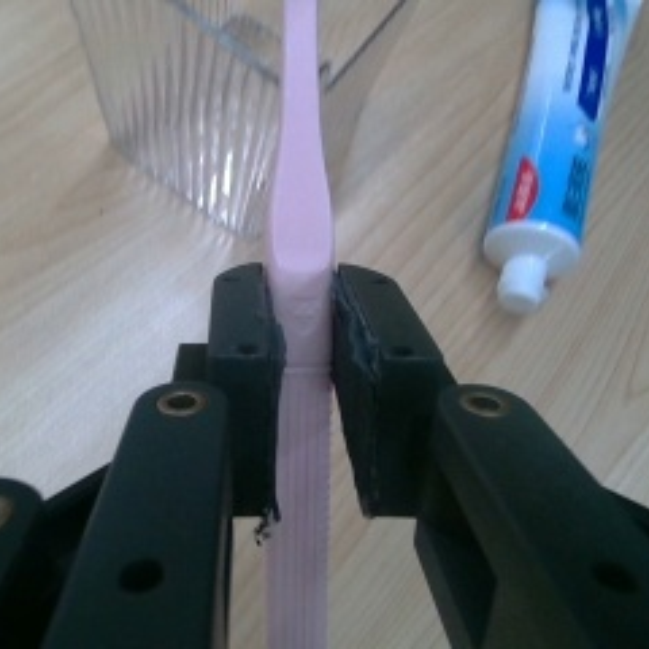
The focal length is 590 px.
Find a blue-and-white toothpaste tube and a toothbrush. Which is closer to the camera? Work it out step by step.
Blue-and-white toothpaste tube: pixel (582, 28), depth ≈ 28.0 cm
Toothbrush: pixel (298, 242), depth ≈ 10.2 cm
Compare the depths: 10.2 < 28.0
Answer: toothbrush
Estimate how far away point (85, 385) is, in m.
0.23
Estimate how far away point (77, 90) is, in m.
0.26
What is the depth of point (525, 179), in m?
0.25
